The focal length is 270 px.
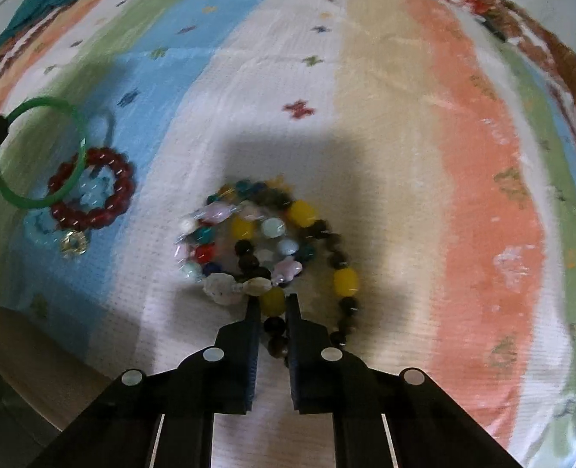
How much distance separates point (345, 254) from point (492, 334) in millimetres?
127

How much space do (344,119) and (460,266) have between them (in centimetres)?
12.5

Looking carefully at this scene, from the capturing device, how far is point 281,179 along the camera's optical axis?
151 mm

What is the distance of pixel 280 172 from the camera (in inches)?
6.01

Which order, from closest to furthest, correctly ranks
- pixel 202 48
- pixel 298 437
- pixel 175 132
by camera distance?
pixel 298 437 → pixel 175 132 → pixel 202 48

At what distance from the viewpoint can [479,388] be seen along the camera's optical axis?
0.396 ft

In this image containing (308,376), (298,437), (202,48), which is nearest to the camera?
(308,376)

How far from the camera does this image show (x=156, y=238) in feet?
0.450

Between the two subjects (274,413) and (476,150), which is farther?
(476,150)

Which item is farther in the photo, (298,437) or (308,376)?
(298,437)

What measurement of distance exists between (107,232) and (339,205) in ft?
0.467

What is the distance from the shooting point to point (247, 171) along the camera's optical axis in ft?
0.498

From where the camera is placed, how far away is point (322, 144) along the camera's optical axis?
0.524 ft

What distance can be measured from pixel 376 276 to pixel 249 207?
0.078m

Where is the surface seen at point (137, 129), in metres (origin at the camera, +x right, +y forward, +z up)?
(-0.108, 0.160, 0.077)

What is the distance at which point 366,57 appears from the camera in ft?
0.639

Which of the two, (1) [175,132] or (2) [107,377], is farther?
(1) [175,132]

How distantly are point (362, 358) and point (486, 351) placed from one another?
99 mm

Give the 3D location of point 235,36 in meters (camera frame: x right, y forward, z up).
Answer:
(-0.047, 0.197, 0.188)

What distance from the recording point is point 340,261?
0.443ft

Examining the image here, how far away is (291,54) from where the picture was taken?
0.187 metres

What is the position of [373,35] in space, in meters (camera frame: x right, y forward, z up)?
(0.094, 0.216, 0.213)

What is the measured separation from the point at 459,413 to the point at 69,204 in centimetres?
22.9
